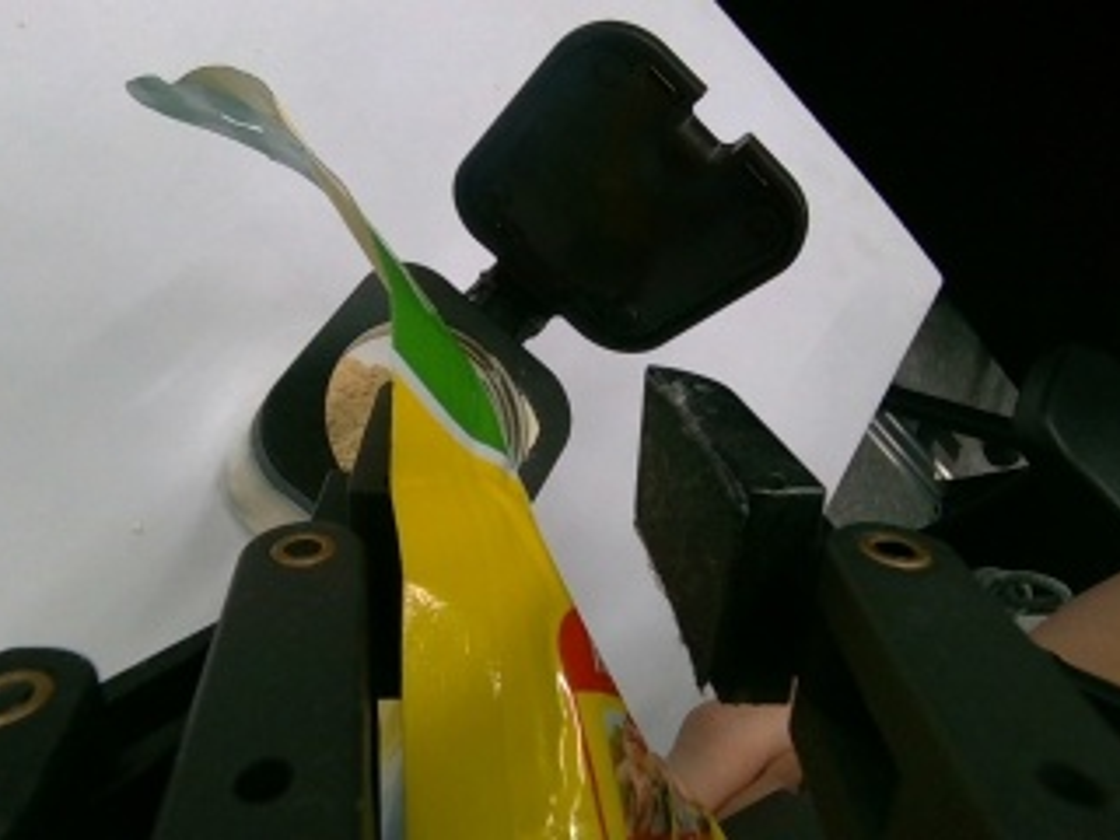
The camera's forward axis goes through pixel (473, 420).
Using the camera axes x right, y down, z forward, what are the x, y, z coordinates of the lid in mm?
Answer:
(37, -57, 178)
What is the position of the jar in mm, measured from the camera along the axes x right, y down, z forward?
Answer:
(-44, -7, 192)
